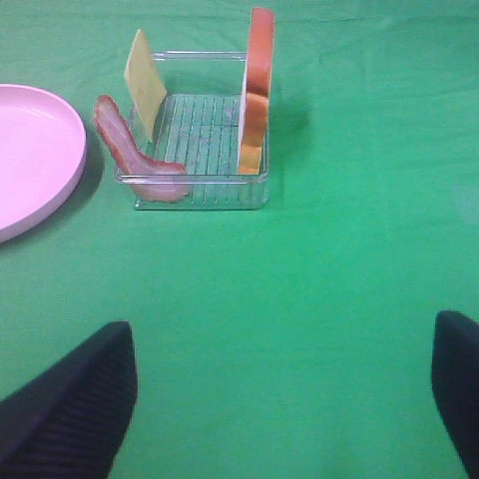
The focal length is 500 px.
1. fingers to the bacon strip located at column 111, row 125 how far
Use centimetres.
35.2 cm
